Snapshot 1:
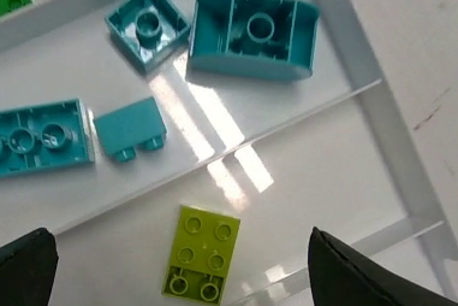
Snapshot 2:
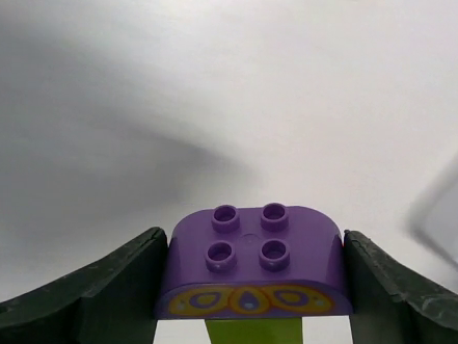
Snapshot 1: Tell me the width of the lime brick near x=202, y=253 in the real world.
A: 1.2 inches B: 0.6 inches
A

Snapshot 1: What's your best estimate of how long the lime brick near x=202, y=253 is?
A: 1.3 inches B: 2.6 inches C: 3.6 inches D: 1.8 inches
D

